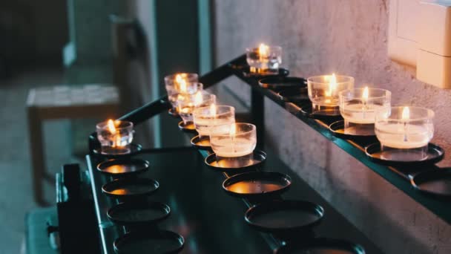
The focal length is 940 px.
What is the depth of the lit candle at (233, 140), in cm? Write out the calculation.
Edges: (209, 139), (256, 139)
Real size: about 5.3 cm
Size in the image = 256 - 209 = 47 px
Depth = focal length * real size / size in the image = 940 * 5.3 / 47 = 106.0 cm
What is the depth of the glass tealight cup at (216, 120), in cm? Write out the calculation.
Edges: (193, 119), (235, 119)
Real size: about 5.3 cm
Size in the image = 235 - 193 = 42 px
Depth = focal length * real size / size in the image = 940 * 5.3 / 42 = 118.6 cm
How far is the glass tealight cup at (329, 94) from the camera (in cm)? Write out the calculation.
Edges: (307, 86), (353, 86)
Real size: about 5.3 cm
Size in the image = 353 - 307 = 46 px
Depth = focal length * real size / size in the image = 940 * 5.3 / 46 = 108.3 cm
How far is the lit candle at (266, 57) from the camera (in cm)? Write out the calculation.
Edges: (246, 59), (282, 59)
Real size: about 4.9 cm
Size in the image = 282 - 246 = 36 px
Depth = focal length * real size / size in the image = 940 * 4.9 / 36 = 127.9 cm
